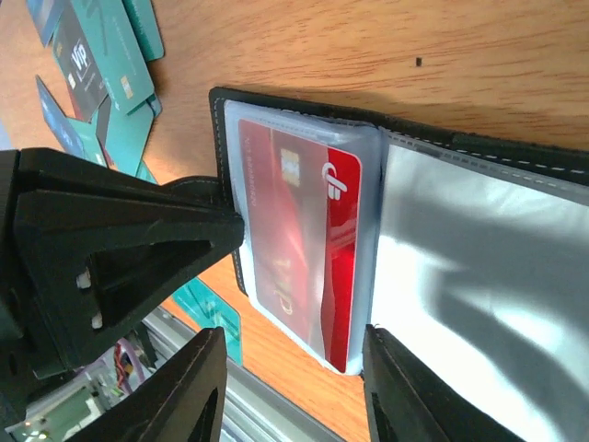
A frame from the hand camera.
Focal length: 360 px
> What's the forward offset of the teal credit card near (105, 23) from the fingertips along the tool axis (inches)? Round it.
approx. 5 inches
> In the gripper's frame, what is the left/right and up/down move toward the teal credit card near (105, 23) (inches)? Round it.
4 inches left / 3 inches up
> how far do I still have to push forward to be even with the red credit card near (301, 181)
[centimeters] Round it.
approx. 3 centimeters
